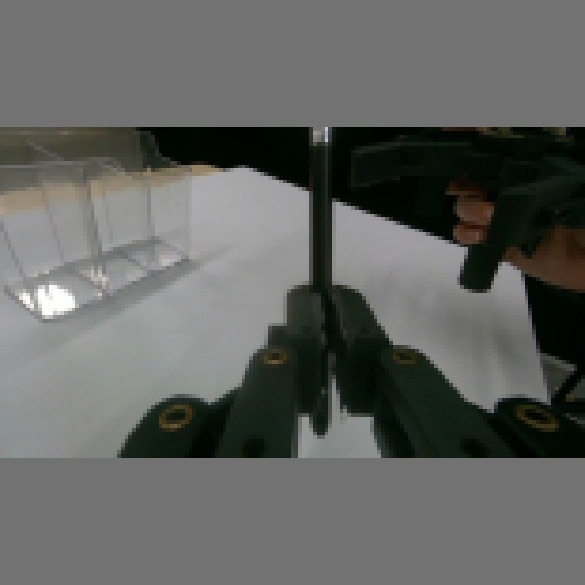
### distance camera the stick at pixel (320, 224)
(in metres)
0.085 m

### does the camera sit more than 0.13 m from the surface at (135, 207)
Yes

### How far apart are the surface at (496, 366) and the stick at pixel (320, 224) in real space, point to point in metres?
0.253 m

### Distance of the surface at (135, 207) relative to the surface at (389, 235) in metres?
0.341 m

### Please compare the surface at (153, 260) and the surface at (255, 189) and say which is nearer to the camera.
The surface at (153, 260)

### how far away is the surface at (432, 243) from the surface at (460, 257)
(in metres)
0.043 m

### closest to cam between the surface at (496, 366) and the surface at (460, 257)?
The surface at (496, 366)

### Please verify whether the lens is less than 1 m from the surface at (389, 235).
Yes

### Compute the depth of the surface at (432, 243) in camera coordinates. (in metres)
0.451 m

